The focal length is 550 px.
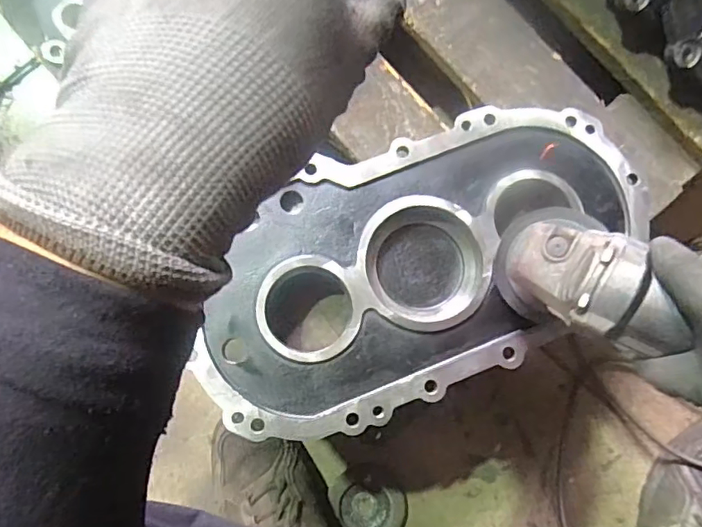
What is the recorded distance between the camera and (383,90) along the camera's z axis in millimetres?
532

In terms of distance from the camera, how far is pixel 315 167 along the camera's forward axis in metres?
0.484

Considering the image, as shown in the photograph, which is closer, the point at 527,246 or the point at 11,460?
the point at 11,460

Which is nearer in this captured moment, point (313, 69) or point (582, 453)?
point (313, 69)

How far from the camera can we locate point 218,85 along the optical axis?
13.9cm

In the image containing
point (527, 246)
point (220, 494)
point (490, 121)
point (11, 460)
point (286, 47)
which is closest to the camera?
point (11, 460)

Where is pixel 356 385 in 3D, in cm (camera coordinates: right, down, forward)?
(0.5, 10.2, 46.3)

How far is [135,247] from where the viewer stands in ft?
0.408

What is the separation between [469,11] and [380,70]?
4.15 inches

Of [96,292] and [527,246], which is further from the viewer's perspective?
[527,246]

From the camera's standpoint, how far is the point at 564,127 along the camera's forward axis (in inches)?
19.61

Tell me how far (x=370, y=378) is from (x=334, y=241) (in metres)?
0.120

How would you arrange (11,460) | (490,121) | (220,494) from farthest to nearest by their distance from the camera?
1. (220,494)
2. (490,121)
3. (11,460)

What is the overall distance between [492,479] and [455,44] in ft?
1.540

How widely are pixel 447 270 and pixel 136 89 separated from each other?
39.3cm

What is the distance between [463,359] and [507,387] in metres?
0.209

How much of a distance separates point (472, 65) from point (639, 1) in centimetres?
14.9

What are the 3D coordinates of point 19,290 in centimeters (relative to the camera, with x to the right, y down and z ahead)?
(-7.3, 0.6, 12.2)

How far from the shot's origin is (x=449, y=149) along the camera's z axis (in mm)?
494

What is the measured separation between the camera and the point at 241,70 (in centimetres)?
14.2

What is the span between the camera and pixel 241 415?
0.454 metres

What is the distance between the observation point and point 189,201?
132mm

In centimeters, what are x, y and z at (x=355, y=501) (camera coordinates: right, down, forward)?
(0.5, 26.9, 62.5)
